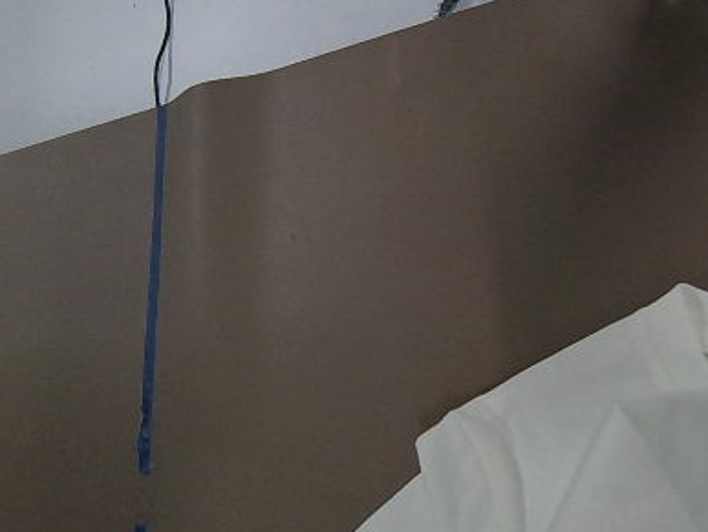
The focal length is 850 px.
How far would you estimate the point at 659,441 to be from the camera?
0.253m

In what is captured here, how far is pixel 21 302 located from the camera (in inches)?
26.41

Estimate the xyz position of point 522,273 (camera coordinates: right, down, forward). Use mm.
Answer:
(86, 4, 428)

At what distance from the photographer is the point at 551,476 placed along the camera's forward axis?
0.399 m

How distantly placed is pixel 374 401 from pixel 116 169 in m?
0.287

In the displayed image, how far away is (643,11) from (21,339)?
1.641 ft

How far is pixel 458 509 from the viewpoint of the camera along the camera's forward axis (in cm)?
42.4

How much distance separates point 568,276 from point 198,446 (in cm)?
25.9

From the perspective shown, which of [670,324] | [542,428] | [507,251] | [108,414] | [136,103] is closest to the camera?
[670,324]

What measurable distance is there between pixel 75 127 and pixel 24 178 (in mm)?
160

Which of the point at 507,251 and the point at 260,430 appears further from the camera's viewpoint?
the point at 260,430

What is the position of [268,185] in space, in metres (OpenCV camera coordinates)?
(-0.054, -0.051, 0.543)

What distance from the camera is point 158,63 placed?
2.590ft

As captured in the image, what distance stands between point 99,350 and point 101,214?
0.099 meters

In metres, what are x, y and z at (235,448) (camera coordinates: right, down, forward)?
(-0.071, 0.110, 0.519)

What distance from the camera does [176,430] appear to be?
55.1 cm

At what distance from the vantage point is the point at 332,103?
52.5 cm

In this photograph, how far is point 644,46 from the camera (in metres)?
0.411

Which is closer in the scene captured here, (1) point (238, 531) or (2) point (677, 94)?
(2) point (677, 94)

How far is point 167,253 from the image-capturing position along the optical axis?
1.923 ft

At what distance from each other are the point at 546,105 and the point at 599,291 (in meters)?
0.105

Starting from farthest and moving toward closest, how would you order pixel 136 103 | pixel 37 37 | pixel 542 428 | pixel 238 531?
1. pixel 37 37
2. pixel 136 103
3. pixel 238 531
4. pixel 542 428

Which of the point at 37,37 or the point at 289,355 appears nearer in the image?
the point at 289,355
